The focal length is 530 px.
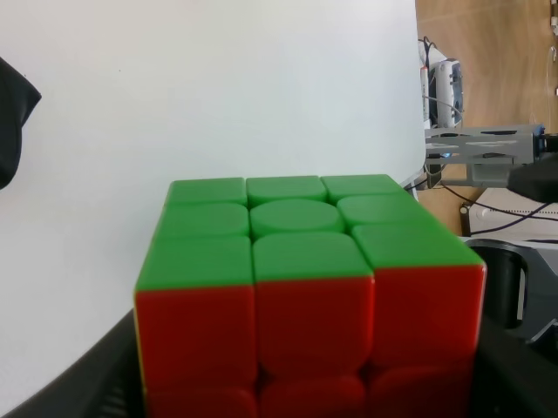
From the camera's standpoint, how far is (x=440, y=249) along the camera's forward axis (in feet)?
0.268

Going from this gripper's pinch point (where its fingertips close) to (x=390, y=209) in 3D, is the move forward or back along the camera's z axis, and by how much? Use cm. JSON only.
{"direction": "back", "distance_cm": 2.1}

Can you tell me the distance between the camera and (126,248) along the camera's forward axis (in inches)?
15.75

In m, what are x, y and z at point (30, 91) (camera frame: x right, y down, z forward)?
(-0.144, -0.068, 0.307)

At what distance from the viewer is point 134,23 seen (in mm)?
395

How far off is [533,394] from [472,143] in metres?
1.445

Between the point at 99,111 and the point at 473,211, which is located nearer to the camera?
the point at 99,111

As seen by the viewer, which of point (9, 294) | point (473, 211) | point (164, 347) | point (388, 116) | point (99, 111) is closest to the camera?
point (164, 347)

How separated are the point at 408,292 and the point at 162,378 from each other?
3.7 centimetres

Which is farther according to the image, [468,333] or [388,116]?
[388,116]

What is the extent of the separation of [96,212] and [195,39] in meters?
0.170

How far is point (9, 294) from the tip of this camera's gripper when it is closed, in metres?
0.273

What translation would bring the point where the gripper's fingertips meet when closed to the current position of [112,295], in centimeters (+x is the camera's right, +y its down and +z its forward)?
(-12.8, 3.5, 27.3)

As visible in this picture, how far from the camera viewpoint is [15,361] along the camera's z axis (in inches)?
13.21

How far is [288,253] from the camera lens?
8.1 cm

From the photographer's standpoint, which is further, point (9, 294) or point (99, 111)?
point (99, 111)

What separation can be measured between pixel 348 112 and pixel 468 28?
8.470 ft

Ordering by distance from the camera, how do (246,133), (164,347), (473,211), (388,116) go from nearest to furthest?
(164,347) → (246,133) → (388,116) → (473,211)

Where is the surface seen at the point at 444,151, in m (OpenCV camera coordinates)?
(0.449, -0.163, 1.477)

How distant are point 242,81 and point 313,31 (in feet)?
0.443

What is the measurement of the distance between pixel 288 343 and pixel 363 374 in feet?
0.043

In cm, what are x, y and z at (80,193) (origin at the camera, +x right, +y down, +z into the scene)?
(-13.8, -1.1, 36.7)

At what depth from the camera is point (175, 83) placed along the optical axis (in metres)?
0.430

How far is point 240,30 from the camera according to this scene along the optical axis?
19.22 inches

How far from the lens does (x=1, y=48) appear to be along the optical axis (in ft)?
1.048

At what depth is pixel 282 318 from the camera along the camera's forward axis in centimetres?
7.6

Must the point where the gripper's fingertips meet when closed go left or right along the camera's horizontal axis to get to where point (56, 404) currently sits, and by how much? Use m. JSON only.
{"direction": "left", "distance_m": 0.031}
